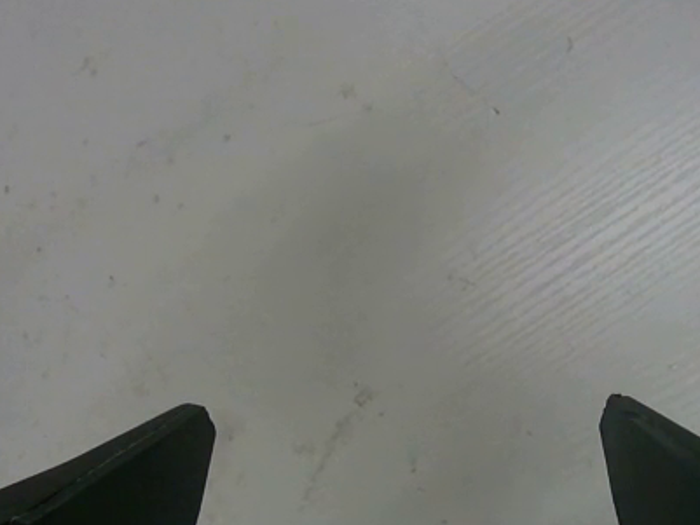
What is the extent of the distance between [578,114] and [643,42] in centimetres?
3.5

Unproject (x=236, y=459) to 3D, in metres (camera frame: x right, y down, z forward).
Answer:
(-0.049, 0.085, 0.296)

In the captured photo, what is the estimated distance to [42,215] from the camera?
364 millimetres

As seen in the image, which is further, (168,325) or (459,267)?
(168,325)

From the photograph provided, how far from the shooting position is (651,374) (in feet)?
0.762

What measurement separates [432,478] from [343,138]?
14.6 centimetres

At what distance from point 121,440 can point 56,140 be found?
0.928 feet

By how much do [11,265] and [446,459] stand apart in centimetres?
24.5

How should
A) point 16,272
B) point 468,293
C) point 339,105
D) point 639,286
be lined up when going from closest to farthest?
point 639,286, point 468,293, point 339,105, point 16,272

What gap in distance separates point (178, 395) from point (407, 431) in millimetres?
109

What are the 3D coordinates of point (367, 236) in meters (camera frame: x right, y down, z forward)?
(0.008, -0.010, 0.288)

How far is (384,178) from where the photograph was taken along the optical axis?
28.9 centimetres

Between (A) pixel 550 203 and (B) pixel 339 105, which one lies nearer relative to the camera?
(A) pixel 550 203

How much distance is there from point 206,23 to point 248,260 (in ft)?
0.385

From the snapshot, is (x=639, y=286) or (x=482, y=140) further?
(x=482, y=140)

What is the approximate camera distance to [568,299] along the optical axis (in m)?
0.249

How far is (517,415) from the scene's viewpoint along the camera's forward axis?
0.249 metres

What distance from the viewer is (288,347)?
294 mm

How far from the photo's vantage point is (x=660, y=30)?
0.253 meters

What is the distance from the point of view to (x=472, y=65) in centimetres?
28.2

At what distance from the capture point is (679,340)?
230mm

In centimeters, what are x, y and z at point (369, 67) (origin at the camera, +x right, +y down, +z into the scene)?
(0.9, -8.2, 30.1)

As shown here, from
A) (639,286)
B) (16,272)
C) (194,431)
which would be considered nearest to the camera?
(194,431)
